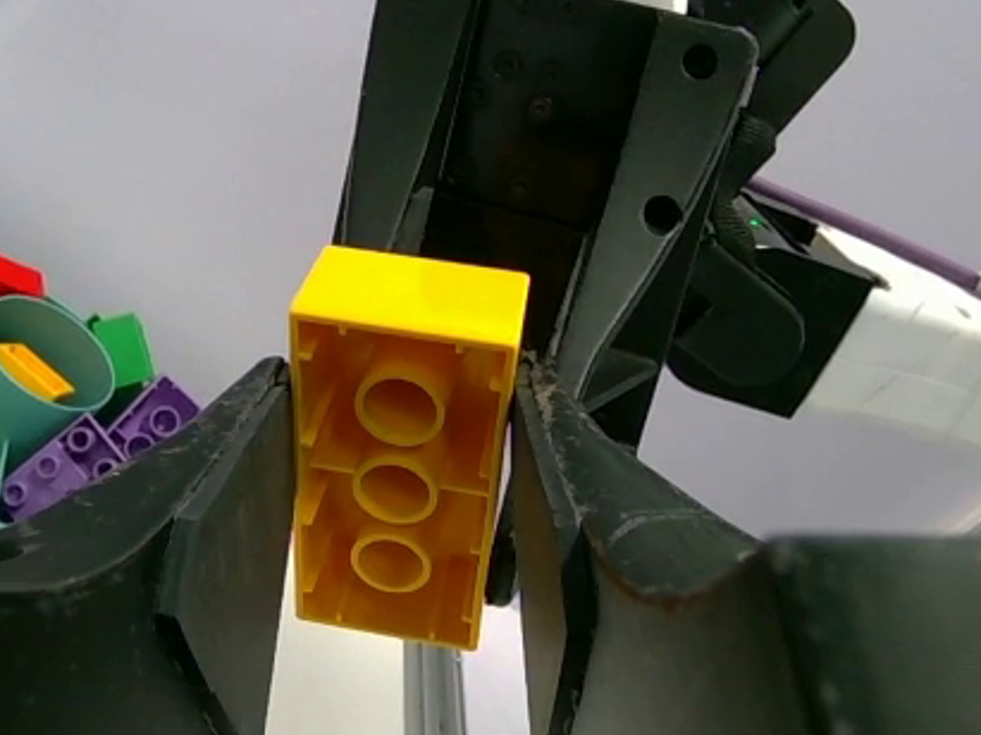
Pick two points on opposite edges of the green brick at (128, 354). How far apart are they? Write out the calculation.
Real size ≈ 3.3 cm
Opposite edges: (112, 318), (141, 383)
Size in the image = √((141 − 112)² + (383 − 318)²) = 71 px
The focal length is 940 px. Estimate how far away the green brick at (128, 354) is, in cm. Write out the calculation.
Distance = focal length × real size / size in the image = 940 × 3.3 / 71 = 43.7 cm
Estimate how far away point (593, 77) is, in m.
0.209
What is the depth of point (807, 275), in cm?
30.4
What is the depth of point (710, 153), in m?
0.190
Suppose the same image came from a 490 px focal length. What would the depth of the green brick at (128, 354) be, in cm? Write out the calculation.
Distance = focal length × real size / size in the image = 490 × 3.3 / 71 = 22.8 cm
